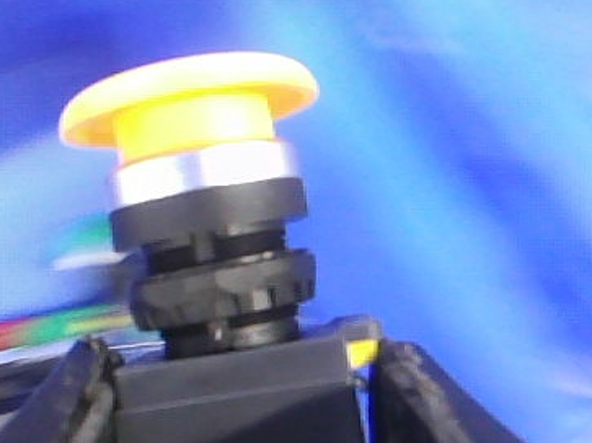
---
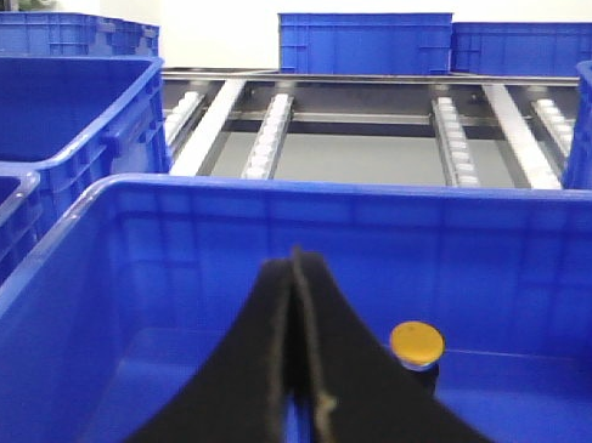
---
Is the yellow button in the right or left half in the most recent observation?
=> Right.
